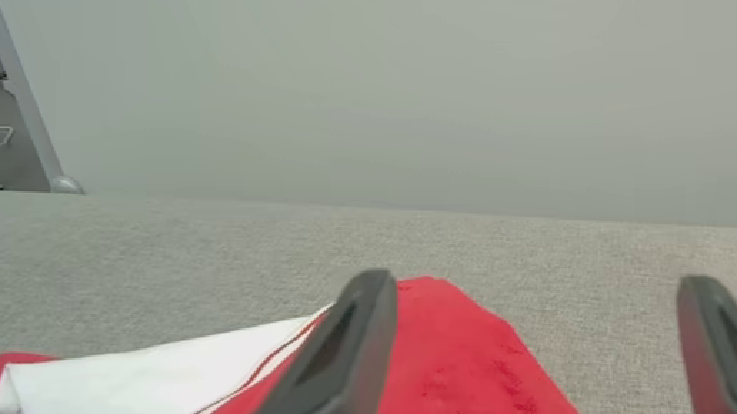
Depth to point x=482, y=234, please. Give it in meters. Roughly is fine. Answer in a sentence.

In camera coordinates, point x=482, y=234 has a depth of 0.39 meters.

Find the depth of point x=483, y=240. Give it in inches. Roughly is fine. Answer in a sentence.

Relative to the camera, point x=483, y=240 sits at a depth of 15 inches.

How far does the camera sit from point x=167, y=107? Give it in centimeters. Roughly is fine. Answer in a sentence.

From where the picture was taken, point x=167, y=107 is about 75 centimeters away.

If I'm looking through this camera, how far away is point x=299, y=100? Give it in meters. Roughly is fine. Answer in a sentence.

In this image, the depth of point x=299, y=100 is roughly 0.68 meters.

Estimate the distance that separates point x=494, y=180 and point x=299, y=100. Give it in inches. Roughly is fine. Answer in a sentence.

The estimated distance from point x=299, y=100 to point x=494, y=180 is 8 inches.

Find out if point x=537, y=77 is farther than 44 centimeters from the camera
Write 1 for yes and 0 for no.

1

